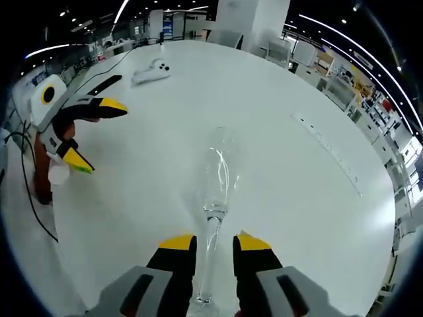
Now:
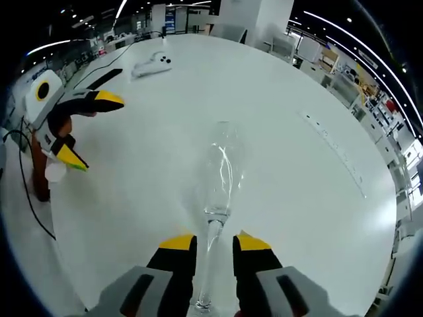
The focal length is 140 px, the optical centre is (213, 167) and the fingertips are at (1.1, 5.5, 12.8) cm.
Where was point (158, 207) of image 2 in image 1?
[160, 208]
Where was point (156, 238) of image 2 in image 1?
[156, 239]
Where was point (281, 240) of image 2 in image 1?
[281, 241]
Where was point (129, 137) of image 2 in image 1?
[131, 141]
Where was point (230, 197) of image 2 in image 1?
[227, 194]
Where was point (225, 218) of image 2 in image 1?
[223, 215]
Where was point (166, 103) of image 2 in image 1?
[165, 109]
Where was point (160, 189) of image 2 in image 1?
[161, 191]
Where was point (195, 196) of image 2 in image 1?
[195, 199]
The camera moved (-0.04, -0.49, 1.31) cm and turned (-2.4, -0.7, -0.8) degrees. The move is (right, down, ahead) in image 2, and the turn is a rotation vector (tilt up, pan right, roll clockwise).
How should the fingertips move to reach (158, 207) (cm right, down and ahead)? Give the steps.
In image 1: (160, 208)
Lens distortion: small
With the camera's turn undone = (160, 208) rotated by (2.4, 0.7, 0.8) degrees = (162, 201)
Parallax in y = 201 - 207 = -6 px, too small to triangulate
Estimated depth ~ 16.0 cm
Right of the camera ~ -6.8 cm
Down from the camera ~ 5.0 cm
Offset = (right, down, depth) - fingertips = (-6.8, 5.0, 16.0) - (1.1, 5.5, 12.8) = (-7.9, -0.5, 3.2) cm
Between the fingers? no
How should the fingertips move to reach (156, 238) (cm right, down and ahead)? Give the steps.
In image 1: (156, 239)
Lens distortion: too large to triangulate
Estimated depth ~ 14.1 cm
Right of the camera ~ -6.7 cm
Down from the camera ~ 8.4 cm
Offset = (right, down, depth) - fingertips = (-6.7, 8.4, 14.1) - (1.1, 5.5, 12.8) = (-7.8, 2.9, 1.3) cm
Between the fingers? no
